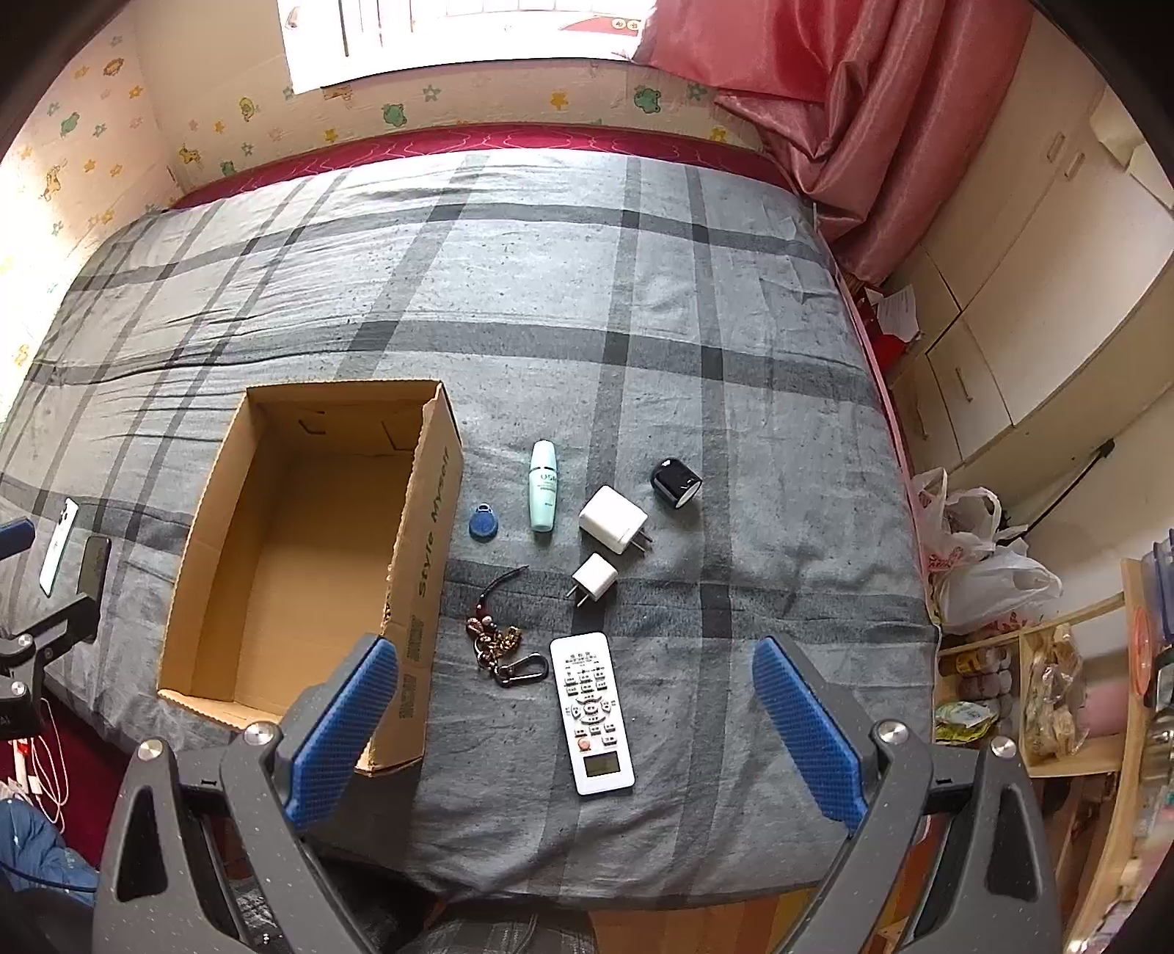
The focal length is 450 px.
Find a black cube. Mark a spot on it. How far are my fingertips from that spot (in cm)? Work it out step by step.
Where the fingertips would meet: pixel (582, 633), depth ≈ 12.9 cm
Black cube: pixel (675, 482), depth ≈ 40.6 cm
Ahead = object depth - fingertip depth = 40.6 - 12.9 = 27.7 cm
Right of the fingertips ≈ 8.7 cm
Down from the fingertips ≈ -6.1 cm
Straight-line distance = √(ahead² + right² + down²) = √(27.7² + 8.7² + (-6.1)²) = 29.7 cm
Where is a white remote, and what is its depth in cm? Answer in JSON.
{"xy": [592, 712], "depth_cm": 33.4}
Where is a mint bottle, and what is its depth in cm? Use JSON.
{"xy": [544, 496], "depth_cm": 40.7}
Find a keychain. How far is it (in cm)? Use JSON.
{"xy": [507, 646], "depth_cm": 36.7}
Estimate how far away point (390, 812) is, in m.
0.295
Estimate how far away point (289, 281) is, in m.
0.559
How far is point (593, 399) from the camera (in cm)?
47.2
